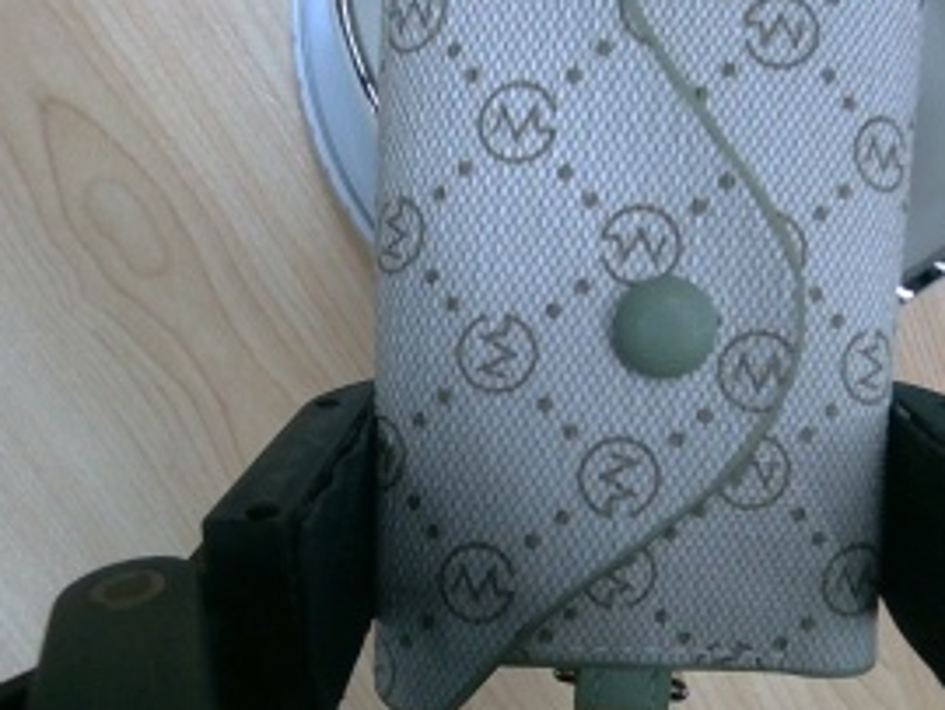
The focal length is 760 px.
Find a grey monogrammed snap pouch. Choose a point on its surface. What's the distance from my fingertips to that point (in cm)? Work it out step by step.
Where the fingertips would meet: pixel (622, 425), depth ≈ 11.2 cm
Grey monogrammed snap pouch: pixel (635, 313), depth ≈ 7.8 cm
Ahead = object depth − fingertip depth = 7.8 − 11.2 = -3.4 cm
Right of the fingertips ≈ -0.1 cm
Down from the fingertips ≈ -1.3 cm
Straight-line distance = √(ahead² + right² + down²) = √((-3.4)² + (-0.1)² + (-1.3)²) = 3.6 cm
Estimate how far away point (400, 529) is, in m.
0.08
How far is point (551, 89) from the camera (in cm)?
7.6
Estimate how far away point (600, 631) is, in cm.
8.4
